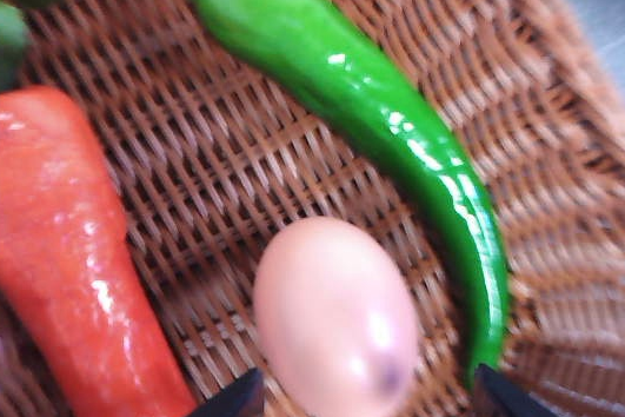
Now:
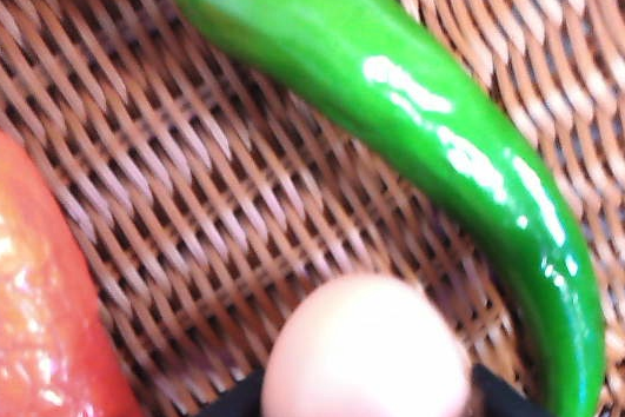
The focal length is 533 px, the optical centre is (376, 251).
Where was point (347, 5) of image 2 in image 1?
[318, 21]
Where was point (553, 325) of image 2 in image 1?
[467, 257]
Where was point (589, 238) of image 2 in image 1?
[493, 201]
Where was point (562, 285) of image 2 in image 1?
[471, 223]
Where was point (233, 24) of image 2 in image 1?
[240, 31]
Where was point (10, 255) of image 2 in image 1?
[78, 168]
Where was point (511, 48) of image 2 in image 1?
[429, 63]
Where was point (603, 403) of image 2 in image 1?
[515, 338]
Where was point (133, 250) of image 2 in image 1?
[150, 202]
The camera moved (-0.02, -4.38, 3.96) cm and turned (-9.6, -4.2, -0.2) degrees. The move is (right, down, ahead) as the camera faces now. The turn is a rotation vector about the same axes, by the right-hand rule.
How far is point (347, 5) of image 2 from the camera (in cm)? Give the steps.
Match in image 1: (318, 21)
Lens distortion: small
Corrected for the turn = (318, 21) rotated by (9.6, 4.2, 0.2) degrees = (355, -93)
Parallax in y = -93 − 5 = -98 px
Pixels from centre = -93 − 251 = -344 px
Depth = (focal length × move down − pixels from centre × move ahead) / parallax = (533 × (-4.38) − (-344) × 3.96) / (-98) = (-2334.54 − (-1362.24)) / (-98) = -972.3 / (-98) = 9.9 cm
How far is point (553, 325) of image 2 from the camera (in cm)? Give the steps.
Match in image 1: (467, 257)
Lens distortion: small
Corrected for the turn = (467, 257) rotated by (9.6, 4.2, 0.2) degrees = (509, 167)
Parallax in y = 167 − 325 = -158 px
Pixels from centre = 167 − 251 = -84 px
Depth = (focal length × move down − pixels from centre × move ahead) / parallax = (533 × (-4.38) − (-84) × 3.96) / (-158) = (-2334.54 − (-332.64)) / (-158) = -2001.9 / (-158) = 12.7 cm
